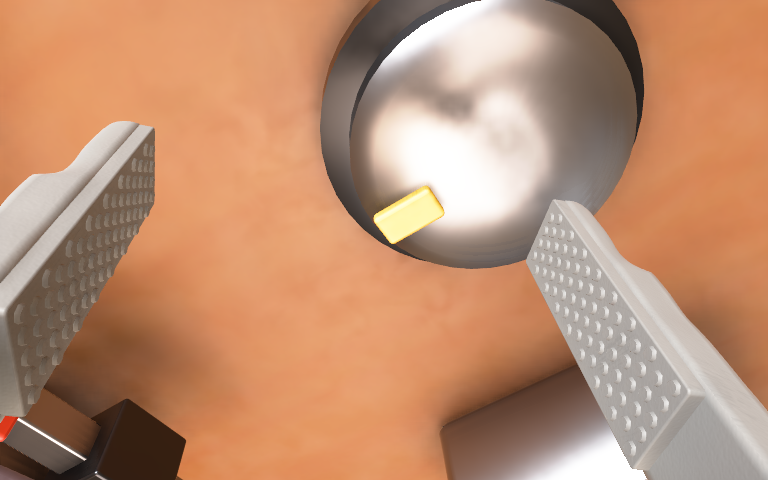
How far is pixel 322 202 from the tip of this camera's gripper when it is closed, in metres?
0.141

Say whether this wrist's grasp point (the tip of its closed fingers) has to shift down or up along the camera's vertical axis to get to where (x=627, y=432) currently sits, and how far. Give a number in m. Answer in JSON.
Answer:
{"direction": "down", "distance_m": 0.048}

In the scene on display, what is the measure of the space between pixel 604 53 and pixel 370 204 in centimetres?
11.2

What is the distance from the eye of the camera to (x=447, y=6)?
0.677ft

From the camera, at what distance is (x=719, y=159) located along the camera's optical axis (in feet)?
0.943

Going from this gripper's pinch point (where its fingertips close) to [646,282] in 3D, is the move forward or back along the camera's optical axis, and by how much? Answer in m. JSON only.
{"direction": "back", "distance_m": 0.027}

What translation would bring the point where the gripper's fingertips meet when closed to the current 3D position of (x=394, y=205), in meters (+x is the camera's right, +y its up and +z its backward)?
(0.011, 0.004, -0.084)

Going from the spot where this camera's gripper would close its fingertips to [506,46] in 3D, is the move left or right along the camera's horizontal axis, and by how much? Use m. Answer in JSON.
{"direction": "right", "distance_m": 0.053}

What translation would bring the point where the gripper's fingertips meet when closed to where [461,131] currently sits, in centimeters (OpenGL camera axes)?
(3.8, 3.3, -7.1)

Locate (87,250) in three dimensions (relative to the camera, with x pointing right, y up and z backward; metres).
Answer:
(-0.054, -0.002, -0.099)

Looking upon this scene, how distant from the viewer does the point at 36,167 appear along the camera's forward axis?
0.860 feet

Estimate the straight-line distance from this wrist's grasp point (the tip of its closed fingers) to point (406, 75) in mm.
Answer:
81

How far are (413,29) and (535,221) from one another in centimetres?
10.0

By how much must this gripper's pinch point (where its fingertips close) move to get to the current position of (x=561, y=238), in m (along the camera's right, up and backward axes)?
(0.053, -0.010, 0.005)

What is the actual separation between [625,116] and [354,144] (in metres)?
0.113

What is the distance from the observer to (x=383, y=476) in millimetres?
419

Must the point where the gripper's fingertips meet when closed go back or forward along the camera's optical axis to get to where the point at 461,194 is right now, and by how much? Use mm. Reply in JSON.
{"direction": "forward", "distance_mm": 86}

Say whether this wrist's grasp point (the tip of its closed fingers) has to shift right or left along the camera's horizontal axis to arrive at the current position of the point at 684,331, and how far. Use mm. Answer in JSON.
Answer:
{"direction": "right", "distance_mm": 65}

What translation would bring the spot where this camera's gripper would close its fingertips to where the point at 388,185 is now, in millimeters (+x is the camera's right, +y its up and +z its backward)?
(9, 13, -84)

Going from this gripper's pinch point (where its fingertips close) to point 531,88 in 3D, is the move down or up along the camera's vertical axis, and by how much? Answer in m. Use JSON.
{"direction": "up", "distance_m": 0.049}
